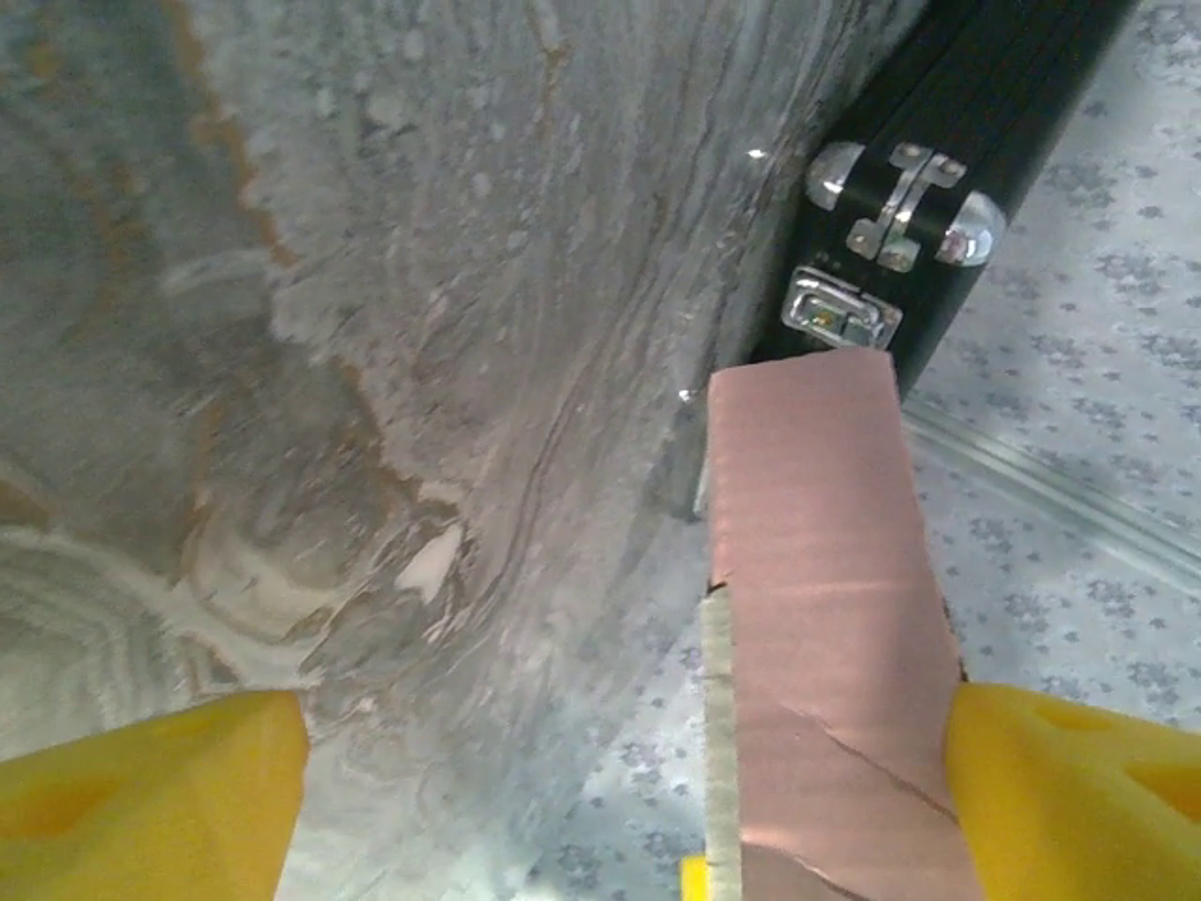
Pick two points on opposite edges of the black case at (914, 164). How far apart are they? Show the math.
Physical size ≈ 6.3 cm
Edge pixels: (839, 121), (1008, 219)
Size in the image = √((1008 − 839)² + (219 − 121)²) = 195 px
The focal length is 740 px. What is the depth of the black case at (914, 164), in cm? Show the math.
Distance = focal length × physical size ÷ size in the image = 740 × 6.3 ÷ 195 = 23.9 cm
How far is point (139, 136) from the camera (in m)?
0.062
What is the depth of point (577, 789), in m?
0.636
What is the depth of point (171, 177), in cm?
6.6
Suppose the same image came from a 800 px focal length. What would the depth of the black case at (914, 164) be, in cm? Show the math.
Distance = focal length × physical size ÷ size in the image = 800 × 6.3 ÷ 195 = 25.8 cm
